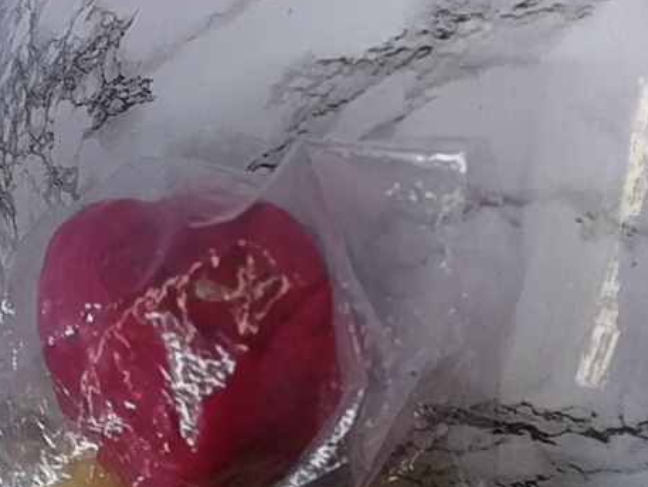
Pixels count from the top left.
Is point [281, 54] more distant from the camera than 0.065m? Reply YES or NO. YES.
Point [358, 110] and point [556, 81]: which one is nearer to the camera? Point [556, 81] is nearer the lens.
how far is it point [358, 110] to point [481, 110]
Round it. About 0.03m, straight-line.
Taking 0.3m as the threshold, is point [280, 50] beyond it from the camera? Reply YES or NO. NO.
how about point [458, 222], is it farther than 0.06m from the camera
Reply YES or NO. YES.
Which one's nearer, point [481, 110] or point [133, 7]? The closer one is point [481, 110].
